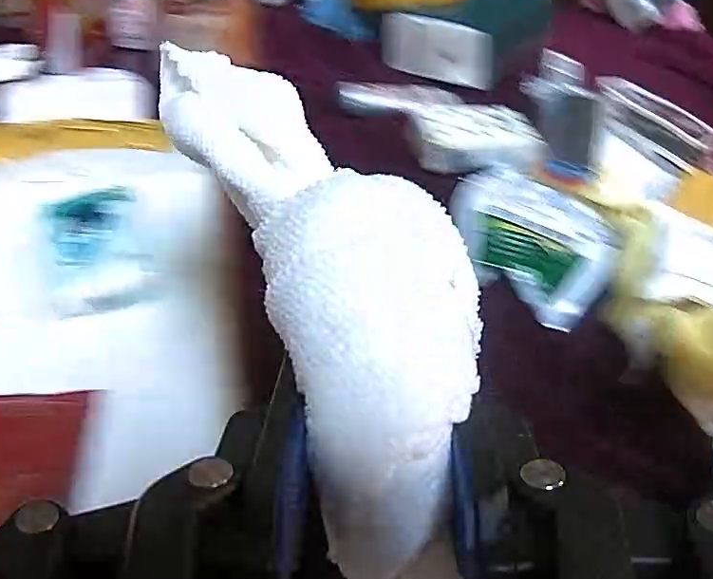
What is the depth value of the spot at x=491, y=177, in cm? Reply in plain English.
33.2 centimeters from the camera.
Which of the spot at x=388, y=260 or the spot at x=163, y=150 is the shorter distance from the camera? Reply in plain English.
The spot at x=388, y=260 is the nearer one.
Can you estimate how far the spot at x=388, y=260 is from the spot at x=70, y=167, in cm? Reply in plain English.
That's roughly 28.4 centimeters.
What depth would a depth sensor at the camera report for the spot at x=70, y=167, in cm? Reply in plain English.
About 31.1 centimeters from the camera.
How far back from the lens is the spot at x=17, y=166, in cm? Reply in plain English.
I'd say 30.1 centimeters.
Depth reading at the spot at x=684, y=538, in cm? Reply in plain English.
6.6 centimeters from the camera.
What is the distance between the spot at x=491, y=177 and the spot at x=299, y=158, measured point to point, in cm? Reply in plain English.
Just about 23.9 centimeters.
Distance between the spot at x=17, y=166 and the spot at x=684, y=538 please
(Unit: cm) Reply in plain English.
roughly 35.5 centimeters
